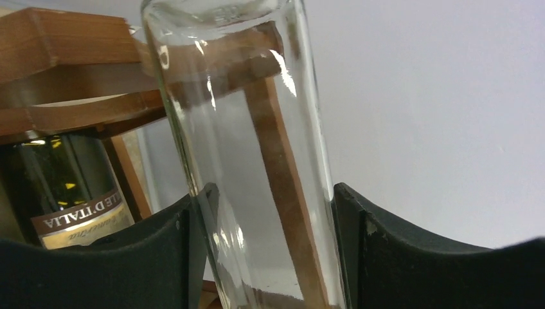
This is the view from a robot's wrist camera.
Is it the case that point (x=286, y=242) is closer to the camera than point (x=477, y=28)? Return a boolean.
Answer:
True
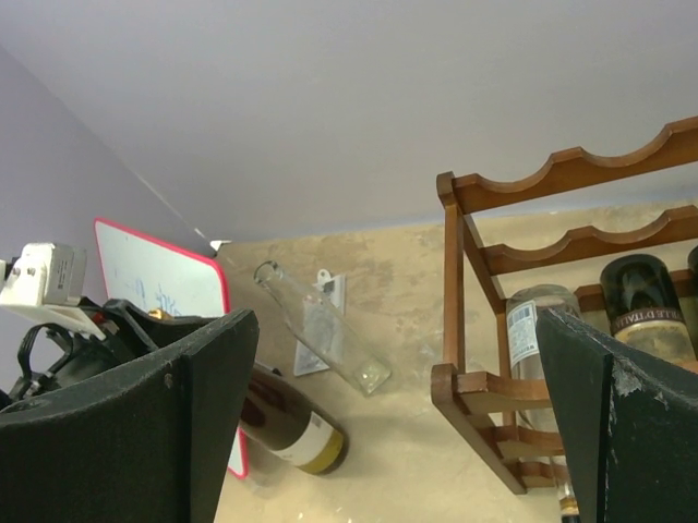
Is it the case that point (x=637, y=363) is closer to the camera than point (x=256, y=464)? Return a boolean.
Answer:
True
